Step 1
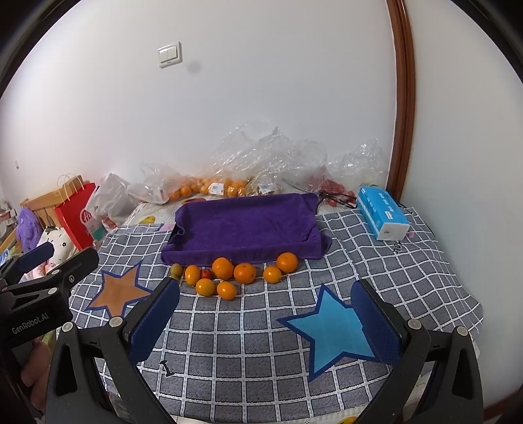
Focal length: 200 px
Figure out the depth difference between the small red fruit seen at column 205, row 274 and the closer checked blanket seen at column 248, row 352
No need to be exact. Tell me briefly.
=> Estimated 11 cm.
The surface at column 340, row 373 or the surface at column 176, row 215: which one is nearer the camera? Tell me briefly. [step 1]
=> the surface at column 340, row 373
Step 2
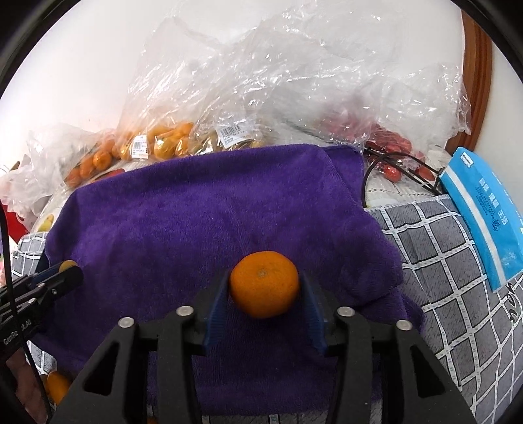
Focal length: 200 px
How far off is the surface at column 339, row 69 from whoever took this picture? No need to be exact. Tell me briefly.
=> It's 14 cm away.
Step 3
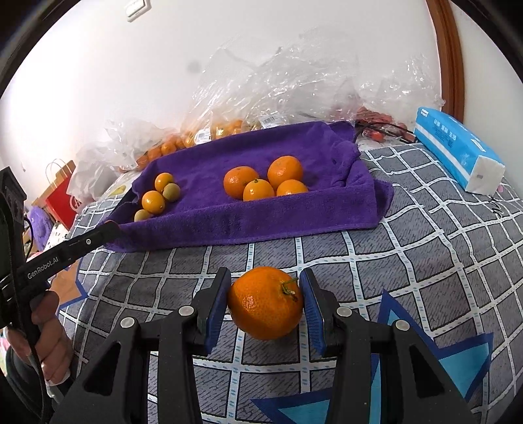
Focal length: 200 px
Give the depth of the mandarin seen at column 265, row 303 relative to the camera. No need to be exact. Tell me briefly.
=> About 9 cm.
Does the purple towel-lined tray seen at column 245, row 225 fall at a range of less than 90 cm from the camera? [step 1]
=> Yes
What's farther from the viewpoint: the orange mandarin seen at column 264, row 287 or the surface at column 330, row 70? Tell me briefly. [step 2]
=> My answer is the surface at column 330, row 70.
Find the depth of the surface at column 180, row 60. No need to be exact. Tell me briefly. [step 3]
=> 36 cm from the camera.
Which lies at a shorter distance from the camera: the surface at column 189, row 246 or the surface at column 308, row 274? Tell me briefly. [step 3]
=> I'd say the surface at column 308, row 274.
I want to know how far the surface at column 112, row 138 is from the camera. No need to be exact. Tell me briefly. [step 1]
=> 60 cm, roughly.
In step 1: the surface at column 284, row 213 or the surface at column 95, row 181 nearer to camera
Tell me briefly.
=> That would be the surface at column 284, row 213.
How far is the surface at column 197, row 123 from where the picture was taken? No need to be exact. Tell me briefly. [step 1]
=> I'd estimate 60 cm.
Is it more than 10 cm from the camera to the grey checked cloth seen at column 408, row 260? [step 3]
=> Yes
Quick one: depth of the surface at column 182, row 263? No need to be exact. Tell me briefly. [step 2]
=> Its depth is about 15 cm.
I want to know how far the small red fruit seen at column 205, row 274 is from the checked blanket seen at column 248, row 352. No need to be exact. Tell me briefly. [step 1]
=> Best guess: 17 cm.
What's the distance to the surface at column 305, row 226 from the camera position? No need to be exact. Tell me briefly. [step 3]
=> About 17 cm.
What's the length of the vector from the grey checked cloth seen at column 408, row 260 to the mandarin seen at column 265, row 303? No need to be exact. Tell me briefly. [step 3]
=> Looks like 11 cm.
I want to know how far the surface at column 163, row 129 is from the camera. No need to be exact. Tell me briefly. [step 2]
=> Maybe 25 cm.
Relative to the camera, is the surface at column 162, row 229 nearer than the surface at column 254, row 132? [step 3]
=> Yes
